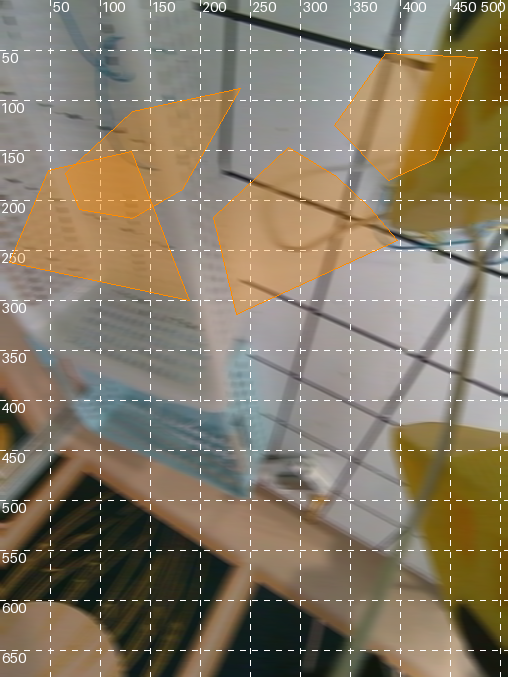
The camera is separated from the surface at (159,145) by 8.2 inches.
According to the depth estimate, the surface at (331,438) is 19.5 inches from the camera.
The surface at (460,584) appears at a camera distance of 2.5 inches.
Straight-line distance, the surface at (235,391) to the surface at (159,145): 11.0 inches.
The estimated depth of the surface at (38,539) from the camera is 26.1 inches.
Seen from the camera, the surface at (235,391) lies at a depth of 17.3 inches.
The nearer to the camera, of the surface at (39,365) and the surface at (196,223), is the surface at (196,223).
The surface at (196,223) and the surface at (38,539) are 25.2 inches apart.
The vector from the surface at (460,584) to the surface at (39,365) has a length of 28.4 inches.
